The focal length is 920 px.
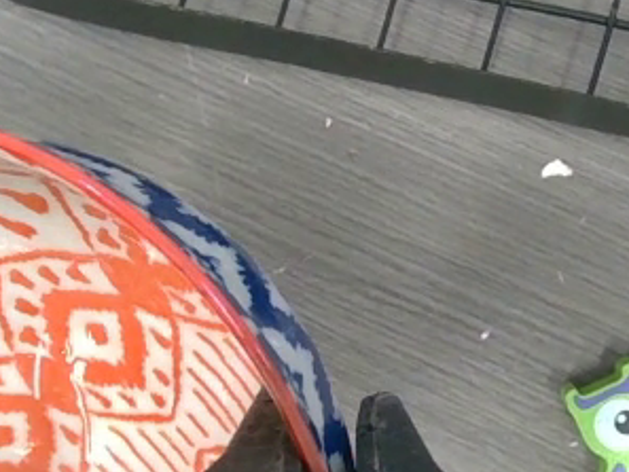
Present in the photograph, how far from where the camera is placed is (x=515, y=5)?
0.989ft

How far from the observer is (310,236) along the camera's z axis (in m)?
0.336

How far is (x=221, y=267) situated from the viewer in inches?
4.35

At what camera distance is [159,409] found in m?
0.166

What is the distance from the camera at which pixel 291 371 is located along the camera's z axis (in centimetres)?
10.7

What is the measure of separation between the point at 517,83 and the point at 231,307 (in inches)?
7.16

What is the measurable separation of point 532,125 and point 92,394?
0.670ft

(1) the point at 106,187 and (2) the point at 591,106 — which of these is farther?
(2) the point at 591,106

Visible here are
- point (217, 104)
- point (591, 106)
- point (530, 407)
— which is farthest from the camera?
point (217, 104)

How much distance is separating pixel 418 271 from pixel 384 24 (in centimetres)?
8.6

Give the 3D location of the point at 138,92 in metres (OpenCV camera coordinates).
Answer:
(-0.065, -0.053, 0.351)

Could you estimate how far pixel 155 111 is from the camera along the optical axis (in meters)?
0.349

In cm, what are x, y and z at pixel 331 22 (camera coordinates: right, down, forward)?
(0.7, -7.7, 33.7)

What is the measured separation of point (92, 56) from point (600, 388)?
0.222 m

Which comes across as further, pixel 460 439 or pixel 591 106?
pixel 460 439

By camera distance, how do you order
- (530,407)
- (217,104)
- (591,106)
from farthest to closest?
(217,104) > (530,407) > (591,106)

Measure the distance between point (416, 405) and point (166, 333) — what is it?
18.3 cm

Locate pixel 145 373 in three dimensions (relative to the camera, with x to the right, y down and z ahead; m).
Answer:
(-0.030, 0.025, 0.166)

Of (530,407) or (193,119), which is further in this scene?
(193,119)

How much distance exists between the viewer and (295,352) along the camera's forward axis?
0.111m

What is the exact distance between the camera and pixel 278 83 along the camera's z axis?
34.1cm

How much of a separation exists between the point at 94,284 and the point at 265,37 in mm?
141

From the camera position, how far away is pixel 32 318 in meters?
0.169
